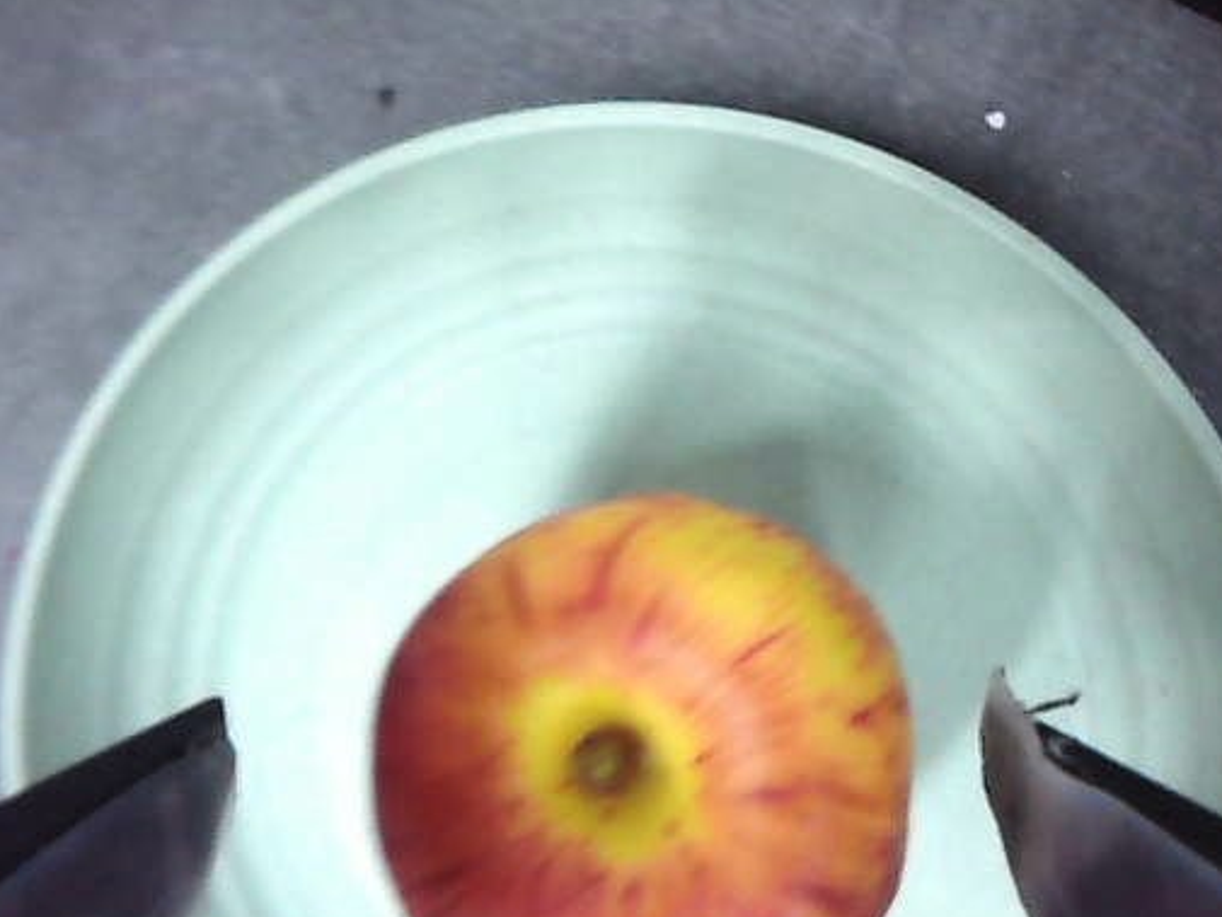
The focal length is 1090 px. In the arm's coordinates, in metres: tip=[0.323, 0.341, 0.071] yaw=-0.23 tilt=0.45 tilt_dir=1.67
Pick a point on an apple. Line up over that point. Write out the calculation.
Apple: pixel (644, 768)
Where the gripper would land: (615, 729)
Offset right in the image ~ 0.005 m
Offset up in the image ~ -0.002 m
Image right, in the arm's axes = (cos(yaw), sin(yaw)) = (cos(-0.23), sin(-0.23)) = (0.974, -0.228)
Image up, in the arm's axes = (-sin(yaw), cos(yaw)) = (0.228, 0.974)
Move = offset right * image right + offset up * image up = 0.005 * (0.974, -0.228) + (-0.002) * (0.228, 0.974) = (0.004, -0.003) m
New position = tip + move = (0.323, 0.341) + (0.004, -0.003) = (0.327, 0.338) m
Distance to move = sqrt(0.004**2 + (-0.003)**2) = 0.005 m
Already lined up (within 0.02 m)? 0.005 < 0.02, so yes
